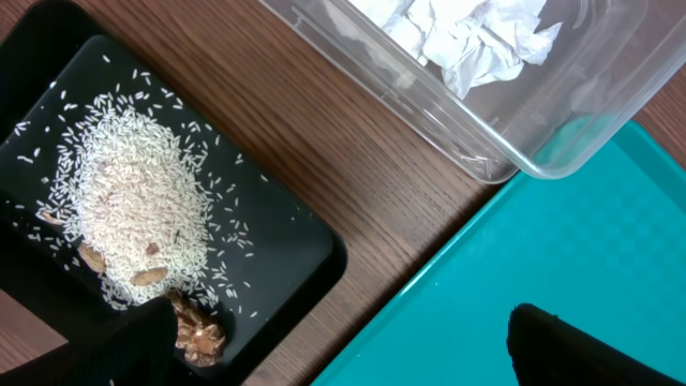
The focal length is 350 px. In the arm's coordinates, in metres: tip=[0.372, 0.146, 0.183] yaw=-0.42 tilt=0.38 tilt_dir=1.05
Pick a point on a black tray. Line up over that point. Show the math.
Black tray: pixel (56, 46)
Spot straight below the gripper: (333, 217)
Offset right in the image ≈ -0.202 m
Offset up in the image ≈ 0.127 m
Image right, in the arm's axes = (cos(yaw), sin(yaw)) = (cos(-0.42), sin(-0.42)) = (0.913, -0.408)
Image up, in the arm's axes = (-sin(yaw), cos(yaw)) = (0.408, 0.913)
Move = offset right · image right + offset up · image up = -0.202 · (0.913, -0.408) + 0.127 · (0.408, 0.913) = (-0.133, 0.198) m
New position = tip + move = (0.372, 0.146) + (-0.133, 0.198) = (0.239, 0.344) m
Length of the move = √((-0.133)² + 0.198²) = 0.239 m
Lined up before moving (within 0.02 m)? 0.239 ≥ 0.02, so no
